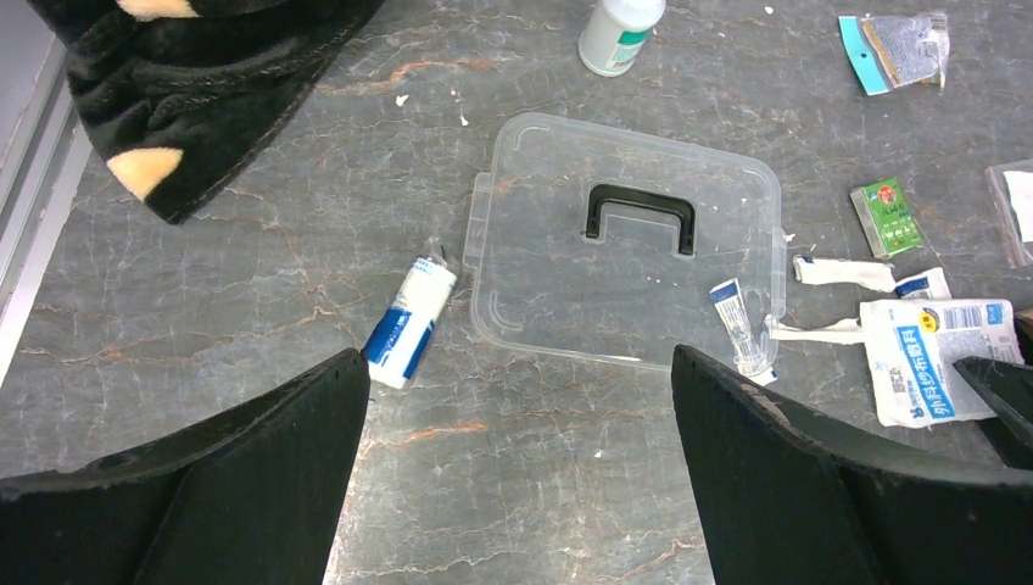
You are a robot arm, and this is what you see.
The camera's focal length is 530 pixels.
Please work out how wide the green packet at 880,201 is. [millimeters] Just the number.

38

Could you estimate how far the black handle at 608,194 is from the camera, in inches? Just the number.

14.6

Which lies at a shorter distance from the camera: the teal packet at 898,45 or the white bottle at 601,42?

white bottle

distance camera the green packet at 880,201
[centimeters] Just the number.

41.2

